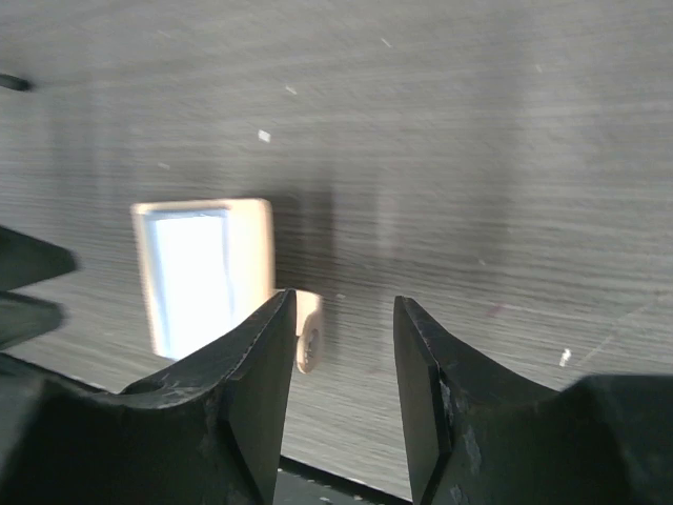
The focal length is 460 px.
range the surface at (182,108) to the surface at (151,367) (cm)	17.9
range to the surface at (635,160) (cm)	17.1
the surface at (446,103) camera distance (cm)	20.2
